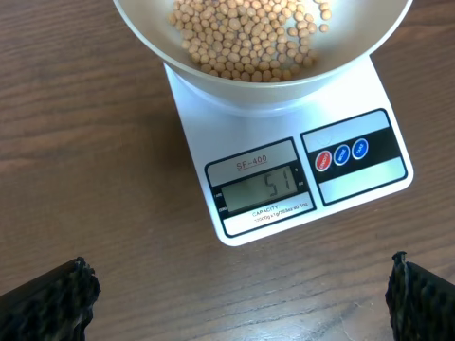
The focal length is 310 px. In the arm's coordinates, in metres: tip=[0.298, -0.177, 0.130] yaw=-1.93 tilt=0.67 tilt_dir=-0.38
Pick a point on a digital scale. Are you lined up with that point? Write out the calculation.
Digital scale: pixel (300, 161)
Where the gripper would land if lowered vertically: (238, 255)
Error right in the picture ≈ 0.044 m
Error up in the picture ≈ 0.067 m
Picture right, in the arm's axes = (cos(yaw), sin(yaw)) = (cos(-1.93), sin(-1.93)) = (-0.352, -0.936)
Picture up, in the arm's axes = (-sin(yaw), cos(yaw)) = (0.936, -0.352)
Move = error right × picture right + error up × picture up = 0.044 × (-0.352, -0.936) + 0.067 × (0.936, -0.352) = (0.047, -0.065) m
Goal = tip + move = (0.298, -0.177) + (0.047, -0.065) = (0.345, -0.242) m
Distance to move = √(0.047² + (-0.065)²) = 0.080 m
Lined up (within 0.02 m)? 0.080 ≥ 0.02, so no
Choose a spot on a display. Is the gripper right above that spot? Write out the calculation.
Display: pixel (271, 185)
Where the gripper would land if lowered vertically: (238, 255)
Error right in the picture ≈ 0.023 m
Error up in the picture ≈ 0.049 m
Picture right, in the arm's axes = (cos(yaw), sin(yaw)) = (cos(-1.93), sin(-1.93)) = (-0.352, -0.936)
Picture up, in the arm's axes = (-sin(yaw), cos(yaw)) = (0.936, -0.352)
Move = error right × picture right + error up × picture up = 0.023 × (-0.352, -0.936) + 0.049 × (0.936, -0.352) = (0.038, -0.039) m
Goal = tip + move = (0.298, -0.177) + (0.038, -0.039) = (0.336, -0.216) m
Distance to move = √(0.038² + (-0.039)²) = 0.054 m
Lined up (within 0.02 m)? 0.054 ≥ 0.02, so no
